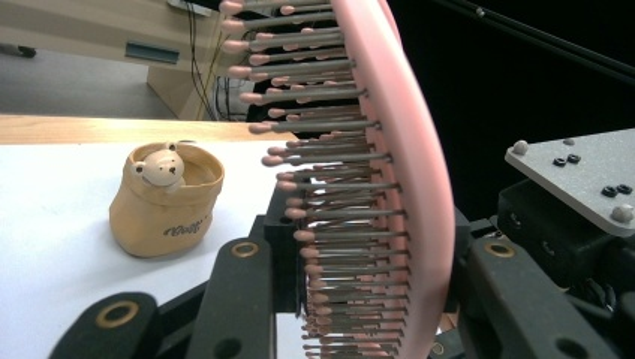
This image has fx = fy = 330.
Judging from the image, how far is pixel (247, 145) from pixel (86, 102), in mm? 1434 millimetres
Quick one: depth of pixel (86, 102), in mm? 1519 millimetres
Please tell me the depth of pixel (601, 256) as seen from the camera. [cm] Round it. 13 centimetres
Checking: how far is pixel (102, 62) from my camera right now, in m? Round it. 1.92 metres
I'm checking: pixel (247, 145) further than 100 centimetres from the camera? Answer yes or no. No
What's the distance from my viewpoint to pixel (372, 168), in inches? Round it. 3 inches
